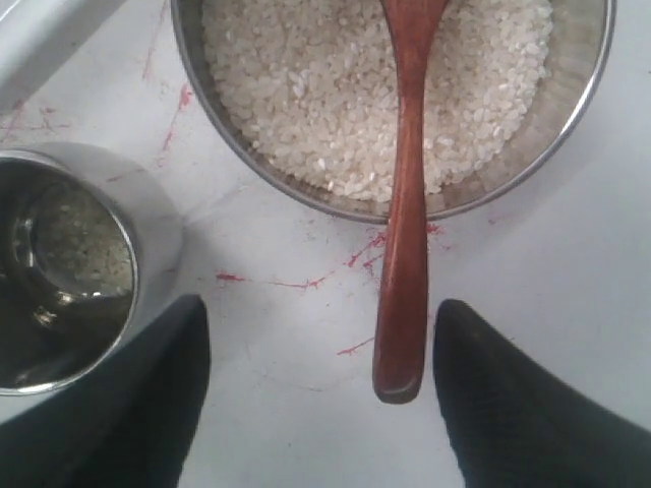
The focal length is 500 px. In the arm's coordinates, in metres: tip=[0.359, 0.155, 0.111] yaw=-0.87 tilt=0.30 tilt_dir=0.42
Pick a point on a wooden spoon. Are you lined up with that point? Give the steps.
Wooden spoon: pixel (404, 255)
Going straight down, the gripper lands at: (302, 281)
Error right in the image ~ 0.021 m
Error up in the image ~ 0.024 m
Image right, in the arm's axes = (cos(yaw), sin(yaw)) = (cos(-0.87), sin(-0.87)) = (0.645, -0.764)
Image up, in the arm's axes = (-sin(yaw), cos(yaw)) = (0.764, 0.645)
Move = error right * image right + error up * image up = 0.021 * (0.645, -0.764) + 0.024 * (0.764, 0.645) = (0.032, -0.001) m
Target = tip + move = (0.359, 0.155) + (0.032, -0.001) = (0.391, 0.154) m
Distance to move = sqrt(0.032**2 + (-0.001)**2) = 0.032 m
Lined up (within 0.02 m)? 0.032 >= 0.02, so no
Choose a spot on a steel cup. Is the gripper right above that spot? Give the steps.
Steel cup: pixel (71, 264)
Going straight down, the gripper lands at: (302, 281)
Error right in the image ~ -0.094 m
Error up in the image ~ 0.008 m
Image right, in the arm's axes = (cos(yaw), sin(yaw)) = (cos(-0.87), sin(-0.87)) = (0.645, -0.764)
Image up, in the arm's axes = (-sin(yaw), cos(yaw)) = (0.764, 0.645)
Move = error right * image right + error up * image up = -0.094 * (0.645, -0.764) + 0.008 * (0.764, 0.645) = (-0.055, 0.077) m
Target = tip + move = (0.359, 0.155) + (-0.055, 0.077) = (0.304, 0.232) m
Distance to move = sqrt((-0.055)**2 + 0.077**2) = 0.095 m
Lined up (within 0.02 m)? 0.095 >= 0.02, so no
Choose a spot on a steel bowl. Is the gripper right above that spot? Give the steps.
Steel bowl: pixel (585, 92)
Going straight down, the gripper lands at: (302, 281)
Error right in the image ~ 0.081 m
Error up in the image ~ 0.073 m
Image right, in the arm's axes = (cos(yaw), sin(yaw)) = (cos(-0.87), sin(-0.87)) = (0.645, -0.764)
Image up, in the arm's axes = (-sin(yaw), cos(yaw)) = (0.764, 0.645)
Move = error right * image right + error up * image up = 0.081 * (0.645, -0.764) + 0.073 * (0.764, 0.645) = (0.108, -0.015) m
Target = tip + move = (0.359, 0.155) + (0.108, -0.015) = (0.467, 0.140) m
Distance to move = sqrt(0.108**2 + (-0.015)**2) = 0.109 m
Lined up (within 0.02 m)? 0.109 >= 0.02, so no
